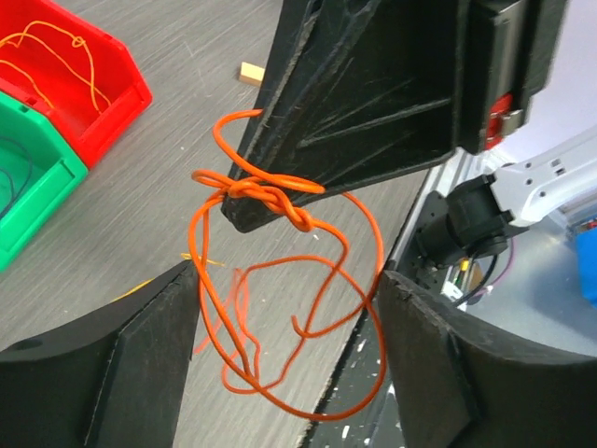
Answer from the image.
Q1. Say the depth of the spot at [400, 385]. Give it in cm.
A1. Maybe 11.2 centimeters.

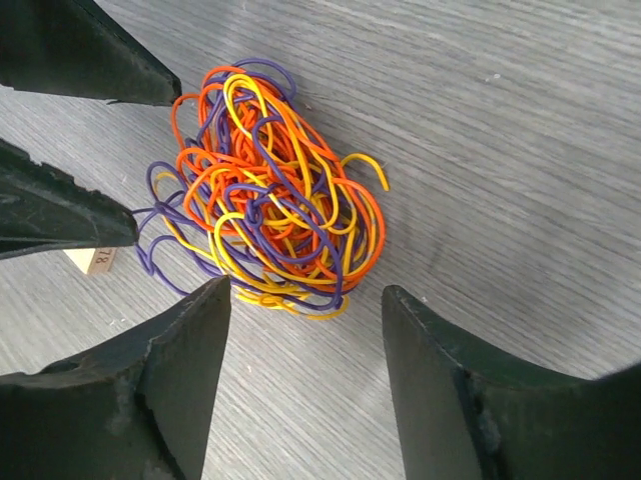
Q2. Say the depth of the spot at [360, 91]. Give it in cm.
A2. Maybe 17.3 centimeters.

